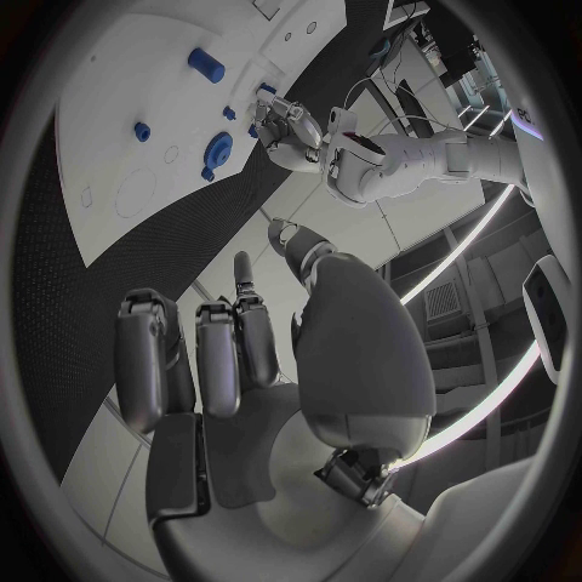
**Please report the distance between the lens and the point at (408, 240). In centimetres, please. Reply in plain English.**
It's roughly 128.9 centimeters from the lens.

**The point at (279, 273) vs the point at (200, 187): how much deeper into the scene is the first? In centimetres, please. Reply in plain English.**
by 90.5 centimeters

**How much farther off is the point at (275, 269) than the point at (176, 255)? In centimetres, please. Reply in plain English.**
About 77.9 centimeters.

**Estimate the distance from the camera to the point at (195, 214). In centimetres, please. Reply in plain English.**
It's about 35.8 centimeters away.

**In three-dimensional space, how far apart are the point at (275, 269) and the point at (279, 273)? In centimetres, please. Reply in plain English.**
Straight line: 3.4 centimeters.

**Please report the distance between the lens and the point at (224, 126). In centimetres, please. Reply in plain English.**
Somewhere near 21.0 centimeters.

